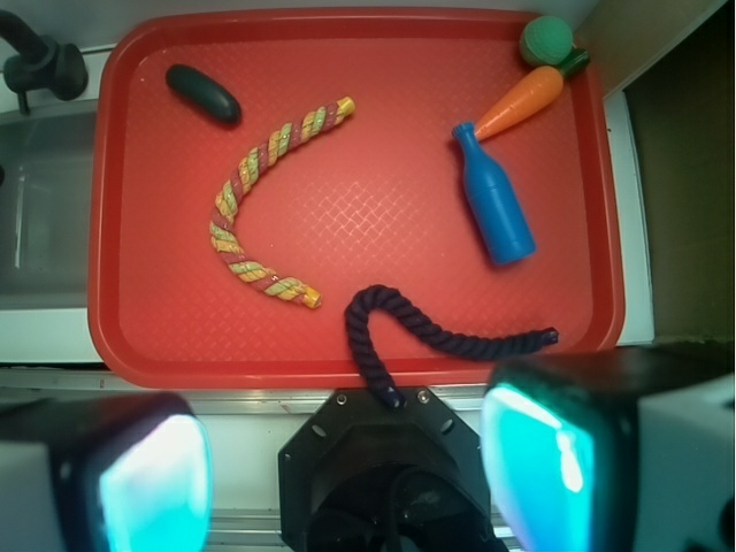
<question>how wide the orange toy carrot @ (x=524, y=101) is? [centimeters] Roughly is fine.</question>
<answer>approximately 3 cm</answer>
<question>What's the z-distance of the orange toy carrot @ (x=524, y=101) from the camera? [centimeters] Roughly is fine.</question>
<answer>approximately 28 cm</answer>
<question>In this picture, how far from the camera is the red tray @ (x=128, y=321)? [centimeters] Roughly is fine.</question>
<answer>approximately 27 cm</answer>
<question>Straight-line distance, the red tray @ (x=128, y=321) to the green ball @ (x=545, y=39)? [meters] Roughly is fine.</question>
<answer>approximately 0.38 m</answer>
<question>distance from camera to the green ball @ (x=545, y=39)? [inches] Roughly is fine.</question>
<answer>approximately 11 in</answer>
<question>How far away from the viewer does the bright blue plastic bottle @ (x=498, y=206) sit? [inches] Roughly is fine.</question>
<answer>approximately 10 in</answer>
